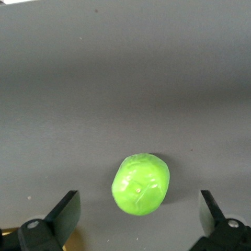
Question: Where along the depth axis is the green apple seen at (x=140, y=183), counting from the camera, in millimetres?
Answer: 217mm, roughly.

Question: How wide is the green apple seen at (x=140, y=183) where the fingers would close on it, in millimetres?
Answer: Somewhere near 62mm.

